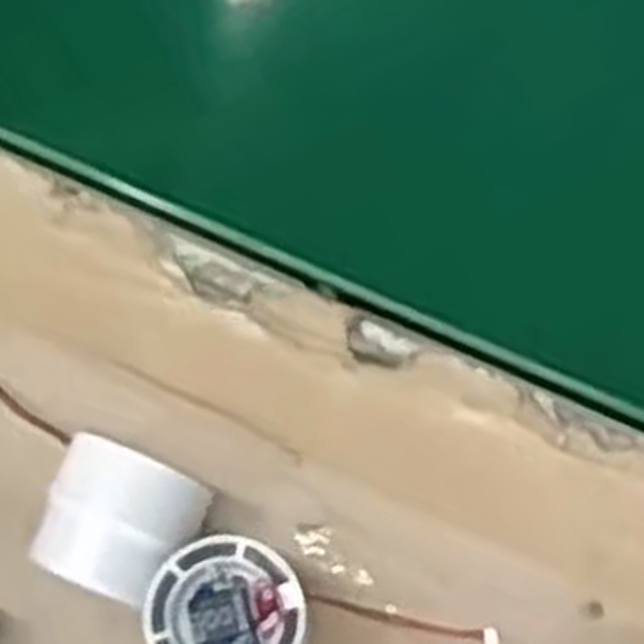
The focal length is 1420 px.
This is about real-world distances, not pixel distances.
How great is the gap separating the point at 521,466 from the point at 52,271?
0.193 m

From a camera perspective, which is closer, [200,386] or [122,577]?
[122,577]

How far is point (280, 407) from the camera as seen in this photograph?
0.533m

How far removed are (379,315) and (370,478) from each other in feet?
0.205

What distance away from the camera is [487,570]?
0.516m

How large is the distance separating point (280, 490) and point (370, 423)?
4.2 centimetres

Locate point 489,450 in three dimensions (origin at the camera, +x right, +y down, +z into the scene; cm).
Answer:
(6.2, 4.7, 52.2)

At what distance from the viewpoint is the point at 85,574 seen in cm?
47.5

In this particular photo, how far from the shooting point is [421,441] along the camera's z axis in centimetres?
52.6

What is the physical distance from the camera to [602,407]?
52.5 centimetres

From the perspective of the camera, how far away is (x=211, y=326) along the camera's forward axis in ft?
1.773

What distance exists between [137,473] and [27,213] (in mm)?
131

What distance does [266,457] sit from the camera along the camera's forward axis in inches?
20.75

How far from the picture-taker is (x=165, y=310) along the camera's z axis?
0.541m

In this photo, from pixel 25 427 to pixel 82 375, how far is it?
29mm

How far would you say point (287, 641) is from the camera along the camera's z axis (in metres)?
0.467

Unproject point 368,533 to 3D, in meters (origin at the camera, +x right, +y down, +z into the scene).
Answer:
(0.017, 0.078, 0.523)

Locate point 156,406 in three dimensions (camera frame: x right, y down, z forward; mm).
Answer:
(-62, 31, 528)

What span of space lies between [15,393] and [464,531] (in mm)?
174

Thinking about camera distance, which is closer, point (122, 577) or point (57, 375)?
point (122, 577)

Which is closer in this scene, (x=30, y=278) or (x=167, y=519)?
(x=167, y=519)
